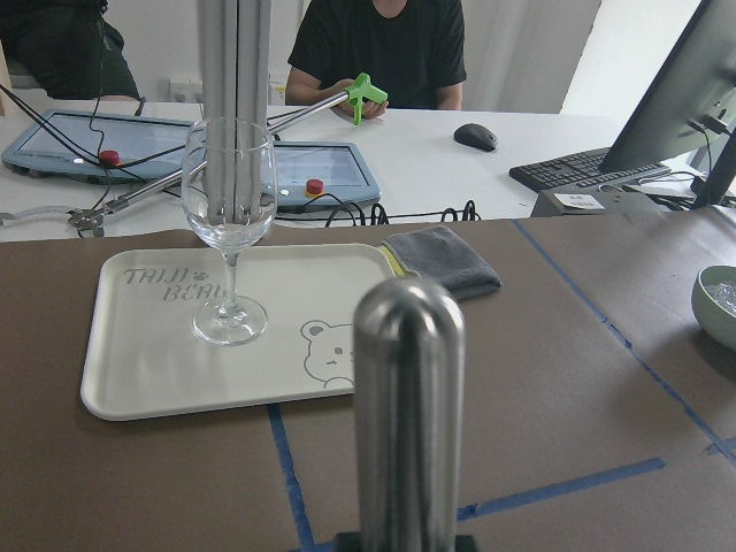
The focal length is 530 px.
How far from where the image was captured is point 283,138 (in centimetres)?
111.4

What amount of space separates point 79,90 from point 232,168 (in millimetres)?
1102

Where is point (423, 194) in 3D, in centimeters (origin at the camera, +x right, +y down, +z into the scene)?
(10.6, -16.2, 102.6)

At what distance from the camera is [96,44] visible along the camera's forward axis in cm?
127.8

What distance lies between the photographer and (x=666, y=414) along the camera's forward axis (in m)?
0.518

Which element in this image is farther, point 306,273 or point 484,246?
point 484,246

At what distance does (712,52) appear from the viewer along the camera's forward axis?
2.668 ft

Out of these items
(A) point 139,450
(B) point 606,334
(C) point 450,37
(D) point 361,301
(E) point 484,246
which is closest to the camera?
(D) point 361,301

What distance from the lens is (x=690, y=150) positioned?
3.441ft

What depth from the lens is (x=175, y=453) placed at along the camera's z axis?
1.332 ft

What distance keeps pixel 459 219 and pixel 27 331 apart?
2.001 ft

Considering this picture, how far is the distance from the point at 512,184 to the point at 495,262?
49.8cm

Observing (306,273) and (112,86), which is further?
(112,86)

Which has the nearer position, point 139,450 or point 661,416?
point 139,450

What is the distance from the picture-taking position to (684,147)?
1.027 m

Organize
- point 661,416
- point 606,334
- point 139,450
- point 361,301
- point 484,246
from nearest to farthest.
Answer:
point 361,301 < point 139,450 < point 661,416 < point 606,334 < point 484,246

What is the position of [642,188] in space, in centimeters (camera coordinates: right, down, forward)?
(58.7, -19.6, 114.6)

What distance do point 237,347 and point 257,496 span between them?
0.490 ft

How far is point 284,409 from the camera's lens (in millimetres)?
453

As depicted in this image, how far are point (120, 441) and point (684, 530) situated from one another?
1.461ft

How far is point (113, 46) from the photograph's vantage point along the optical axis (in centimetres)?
132.5

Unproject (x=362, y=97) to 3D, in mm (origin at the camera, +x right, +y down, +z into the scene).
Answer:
(-13, -411, 1208)

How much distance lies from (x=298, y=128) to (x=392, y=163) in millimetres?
232
